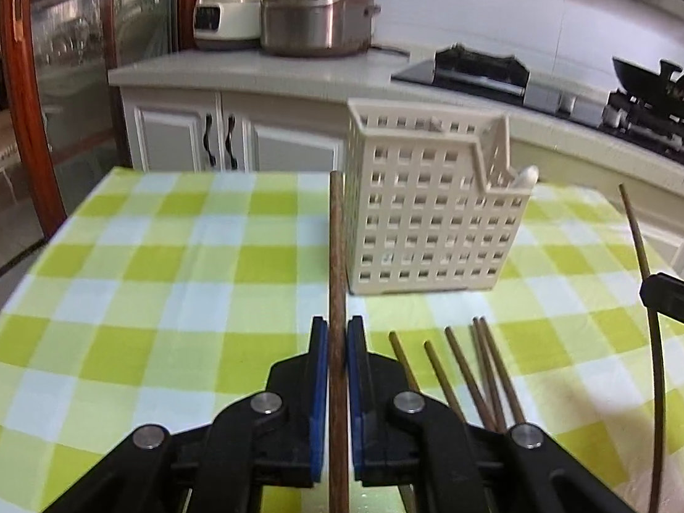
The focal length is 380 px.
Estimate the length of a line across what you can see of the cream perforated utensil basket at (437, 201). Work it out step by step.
Real size ~ 16.1 cm
Edges: (440, 106), (440, 289)
Apparent size = 289 - 106 = 183 px
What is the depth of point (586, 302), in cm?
32.8
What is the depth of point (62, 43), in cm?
78.1
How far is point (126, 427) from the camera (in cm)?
20.0
